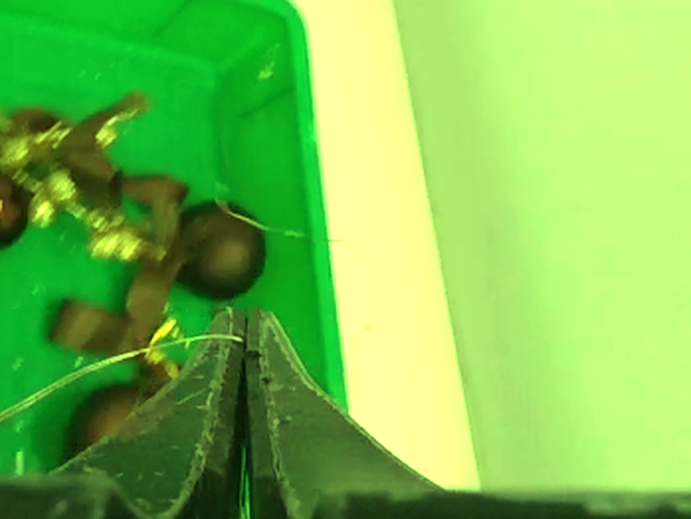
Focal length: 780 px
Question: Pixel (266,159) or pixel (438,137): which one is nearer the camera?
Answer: pixel (266,159)

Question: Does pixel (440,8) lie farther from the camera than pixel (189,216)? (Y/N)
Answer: Y

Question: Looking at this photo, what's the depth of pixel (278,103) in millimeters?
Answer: 385 mm

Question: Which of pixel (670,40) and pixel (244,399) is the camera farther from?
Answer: pixel (670,40)

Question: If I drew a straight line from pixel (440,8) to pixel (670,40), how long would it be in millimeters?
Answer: 178 mm

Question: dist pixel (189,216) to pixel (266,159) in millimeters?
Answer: 60 mm

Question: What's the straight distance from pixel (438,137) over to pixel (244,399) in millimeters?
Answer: 498 mm

